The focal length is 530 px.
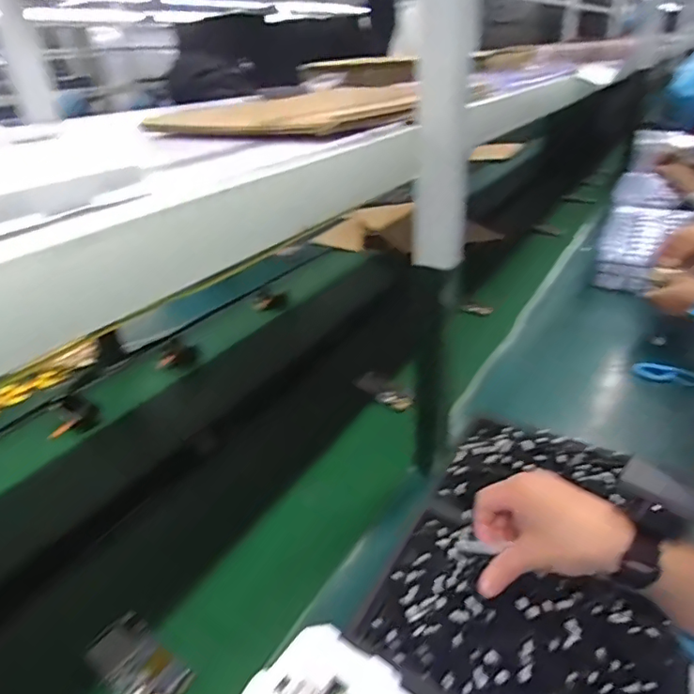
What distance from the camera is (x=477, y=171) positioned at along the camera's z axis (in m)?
2.62

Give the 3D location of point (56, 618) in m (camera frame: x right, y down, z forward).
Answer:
(-0.308, 0.288, 0.551)

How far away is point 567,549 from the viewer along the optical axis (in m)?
0.43

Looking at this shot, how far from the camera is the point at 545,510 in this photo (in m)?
0.45

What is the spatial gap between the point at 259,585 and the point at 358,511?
0.15m

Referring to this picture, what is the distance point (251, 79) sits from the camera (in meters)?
1.56

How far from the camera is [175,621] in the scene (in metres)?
0.60

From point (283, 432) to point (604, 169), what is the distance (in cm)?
180.5

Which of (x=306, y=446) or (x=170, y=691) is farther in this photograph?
(x=306, y=446)

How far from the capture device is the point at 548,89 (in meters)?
1.08

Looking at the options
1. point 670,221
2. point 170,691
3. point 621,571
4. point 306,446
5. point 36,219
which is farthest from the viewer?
point 670,221

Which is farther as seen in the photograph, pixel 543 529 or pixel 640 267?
pixel 640 267

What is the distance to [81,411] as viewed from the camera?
0.90 metres

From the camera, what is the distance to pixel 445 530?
2.054ft

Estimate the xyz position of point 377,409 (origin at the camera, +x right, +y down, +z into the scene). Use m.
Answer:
(0.051, 0.109, 0.912)

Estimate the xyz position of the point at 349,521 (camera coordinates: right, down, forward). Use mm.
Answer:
(3, 224, 673)

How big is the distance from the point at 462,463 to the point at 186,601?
38.5cm

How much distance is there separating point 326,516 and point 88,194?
0.50 m

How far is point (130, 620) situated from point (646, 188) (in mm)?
1757

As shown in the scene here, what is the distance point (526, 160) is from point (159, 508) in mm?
2495

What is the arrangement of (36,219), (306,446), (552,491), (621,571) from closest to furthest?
1. (36,219)
2. (621,571)
3. (552,491)
4. (306,446)

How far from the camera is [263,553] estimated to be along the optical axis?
65.4 cm

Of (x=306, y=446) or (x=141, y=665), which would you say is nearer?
(x=141, y=665)
